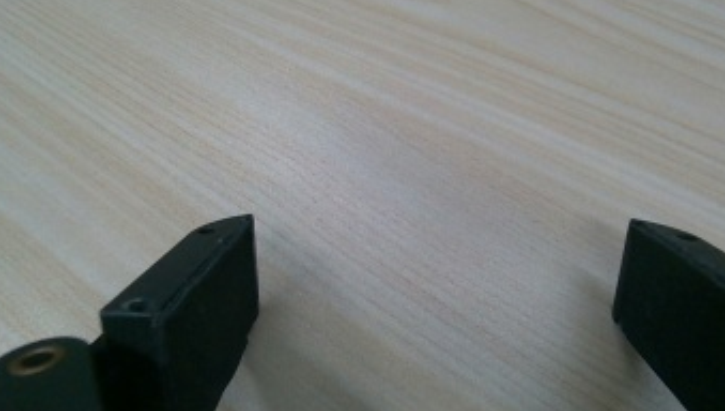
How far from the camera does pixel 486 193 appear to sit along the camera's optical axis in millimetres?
118

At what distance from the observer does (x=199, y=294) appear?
6.9cm

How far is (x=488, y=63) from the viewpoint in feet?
0.458

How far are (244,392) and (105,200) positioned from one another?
0.063 m

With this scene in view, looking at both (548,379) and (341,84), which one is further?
(341,84)

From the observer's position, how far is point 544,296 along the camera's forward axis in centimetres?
10.4

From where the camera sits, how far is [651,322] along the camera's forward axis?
0.075 metres

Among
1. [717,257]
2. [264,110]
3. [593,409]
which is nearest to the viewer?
[717,257]

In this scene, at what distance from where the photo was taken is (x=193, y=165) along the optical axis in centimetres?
12.6

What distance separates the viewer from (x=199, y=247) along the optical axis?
0.078 m

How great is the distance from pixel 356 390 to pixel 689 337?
62 mm

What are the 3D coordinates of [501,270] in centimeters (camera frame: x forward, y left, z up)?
(10.8, -3.3, -1.5)

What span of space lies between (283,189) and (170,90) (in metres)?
0.050

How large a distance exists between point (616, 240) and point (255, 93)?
106 mm

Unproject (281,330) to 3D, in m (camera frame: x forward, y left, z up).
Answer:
(0.104, 0.018, -0.028)

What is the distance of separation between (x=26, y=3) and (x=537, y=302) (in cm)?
18.8

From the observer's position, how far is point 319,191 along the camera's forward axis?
12.1 centimetres

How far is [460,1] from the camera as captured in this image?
0.154m

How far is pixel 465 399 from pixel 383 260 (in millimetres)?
35

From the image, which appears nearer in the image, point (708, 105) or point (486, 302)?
point (486, 302)

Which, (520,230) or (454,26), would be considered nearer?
(520,230)

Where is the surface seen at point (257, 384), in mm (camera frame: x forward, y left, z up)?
(99, 22, -37)

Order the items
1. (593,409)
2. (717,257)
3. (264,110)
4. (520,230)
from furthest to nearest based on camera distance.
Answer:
(264,110) → (520,230) → (593,409) → (717,257)
